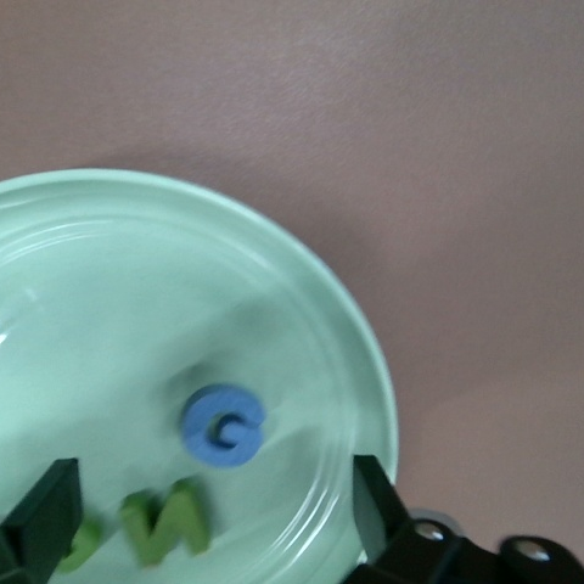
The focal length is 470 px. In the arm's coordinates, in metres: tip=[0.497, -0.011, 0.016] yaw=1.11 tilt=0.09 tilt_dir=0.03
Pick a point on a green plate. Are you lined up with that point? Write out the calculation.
Green plate: pixel (43, 321)
Where the gripper would land: (216, 441)
Gap right in the picture ≈ -0.061 m
Gap up in the picture ≈ 0.049 m
Picture right, in the arm's axes = (cos(yaw), sin(yaw)) = (cos(1.11), sin(1.11)) = (0.445, 0.896)
Picture up, in the arm's axes = (-sin(yaw), cos(yaw)) = (-0.896, 0.445)
Move = gap right * picture right + gap up * picture up = -0.061 * (0.445, 0.896) + 0.049 * (-0.896, 0.445) = (-0.071, -0.033) m
Target = tip + move = (0.497, -0.011) + (-0.071, -0.033) = (0.426, -0.044) m
Length of the move = sqrt((-0.071)^2 + (-0.033)^2) = 0.078 m
Lined up (within 0.02 m)? 0.078 >= 0.02, so no
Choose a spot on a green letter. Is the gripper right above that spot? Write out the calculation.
Green letter: pixel (153, 535)
Where the gripper would land: (216, 441)
Gap right in the picture ≈ -0.025 m
Gap up in the picture ≈ -0.038 m
Picture right, in the arm's axes = (cos(yaw), sin(yaw)) = (cos(1.11), sin(1.11)) = (0.445, 0.896)
Picture up, in the arm's axes = (-sin(yaw), cos(yaw)) = (-0.896, 0.445)
Move = gap right * picture right + gap up * picture up = -0.025 * (0.445, 0.896) + (-0.038) * (-0.896, 0.445) = (0.023, -0.039) m
Target = tip + move = (0.497, -0.011) + (0.023, -0.039) = (0.520, -0.050) m
Length of the move = sqrt(0.023^2 + (-0.039)^2) = 0.045 m
Lined up (within 0.02 m)? 0.045 >= 0.02, so no
